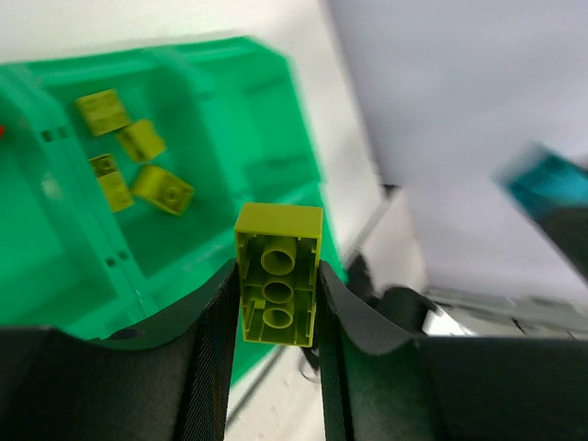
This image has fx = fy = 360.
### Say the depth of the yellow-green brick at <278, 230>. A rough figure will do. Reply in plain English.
About 129 millimeters.

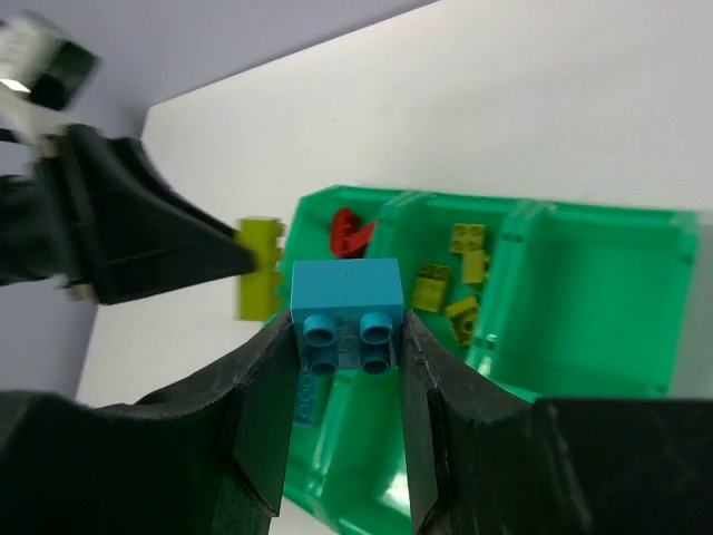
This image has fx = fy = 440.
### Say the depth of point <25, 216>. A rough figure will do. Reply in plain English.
About 238 millimeters.

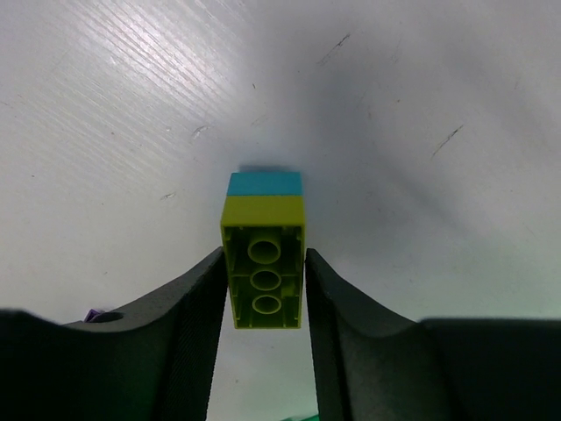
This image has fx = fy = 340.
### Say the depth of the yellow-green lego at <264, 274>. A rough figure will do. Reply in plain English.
About 147 millimeters.

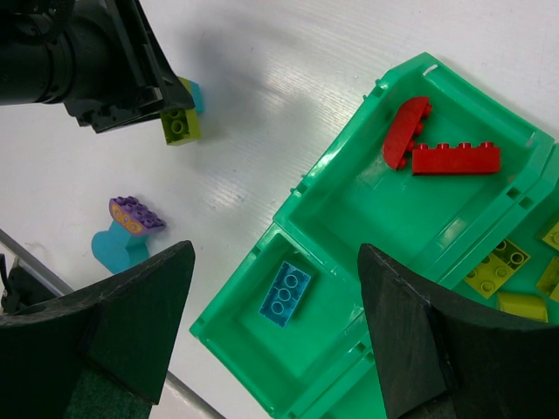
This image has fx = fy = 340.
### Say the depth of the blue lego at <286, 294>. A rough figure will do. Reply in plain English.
About 346 millimeters.

